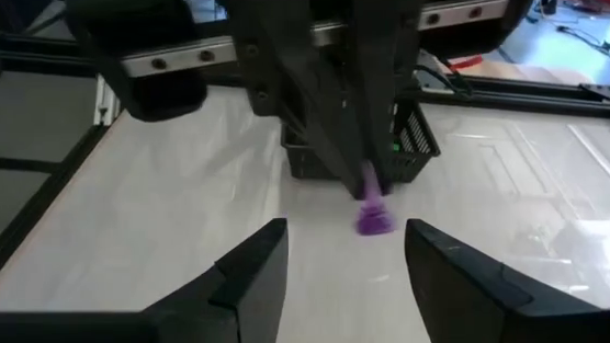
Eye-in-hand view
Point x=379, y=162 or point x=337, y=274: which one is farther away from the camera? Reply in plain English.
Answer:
Between point x=379, y=162 and point x=337, y=274, the more distant from the lens is point x=337, y=274.
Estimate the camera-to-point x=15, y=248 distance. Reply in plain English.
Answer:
Point x=15, y=248 lies at roughly 295mm from the camera.
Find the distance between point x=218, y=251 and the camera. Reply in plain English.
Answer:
Point x=218, y=251 has a depth from the camera of 304mm.
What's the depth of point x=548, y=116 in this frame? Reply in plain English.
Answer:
Relative to the camera, point x=548, y=116 sits at a depth of 526mm.
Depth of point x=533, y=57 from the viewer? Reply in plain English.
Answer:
From where the picture was taken, point x=533, y=57 is about 2763mm away.
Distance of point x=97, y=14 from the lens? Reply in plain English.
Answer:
The camera sees point x=97, y=14 at a depth of 132mm.
